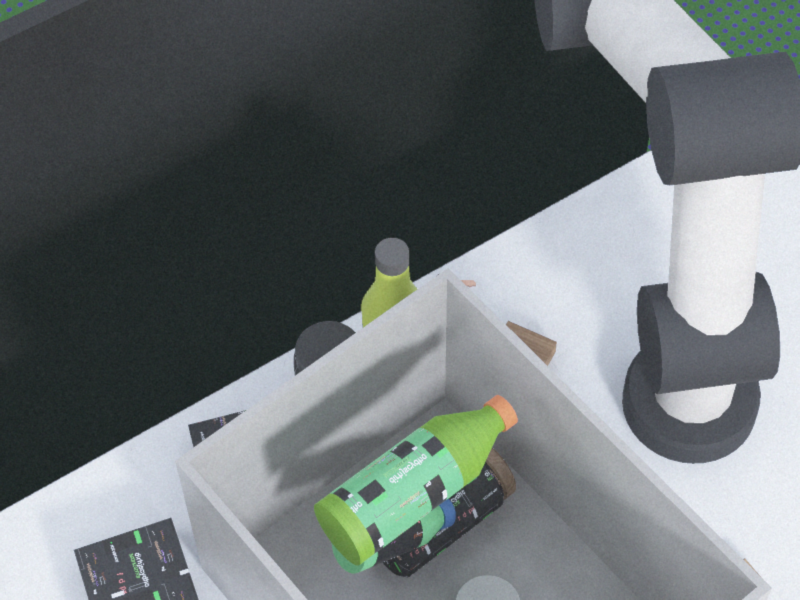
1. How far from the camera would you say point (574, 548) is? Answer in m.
Roughly 1.74 m
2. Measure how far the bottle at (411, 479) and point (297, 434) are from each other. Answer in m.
Roughly 0.15 m
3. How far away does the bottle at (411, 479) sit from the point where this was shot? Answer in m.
Roughly 1.55 m
